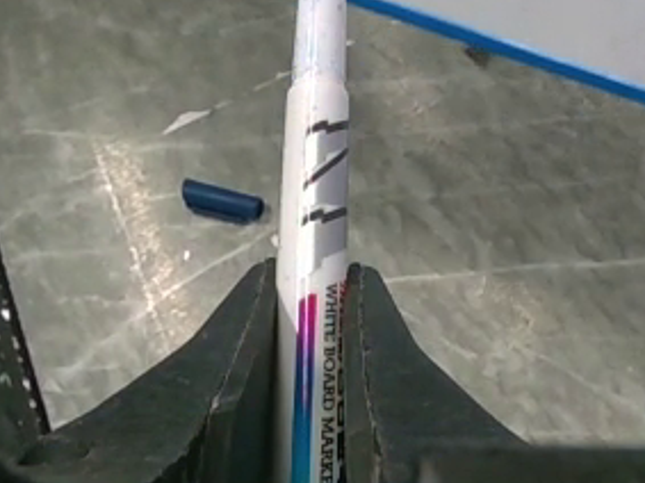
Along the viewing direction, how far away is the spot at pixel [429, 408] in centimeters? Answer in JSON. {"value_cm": 9}
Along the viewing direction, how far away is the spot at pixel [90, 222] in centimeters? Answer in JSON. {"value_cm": 46}
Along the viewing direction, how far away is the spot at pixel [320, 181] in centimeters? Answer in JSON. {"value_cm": 13}
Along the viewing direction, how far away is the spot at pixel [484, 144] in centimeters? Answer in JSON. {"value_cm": 44}
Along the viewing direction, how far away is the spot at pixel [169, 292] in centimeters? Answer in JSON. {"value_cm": 44}
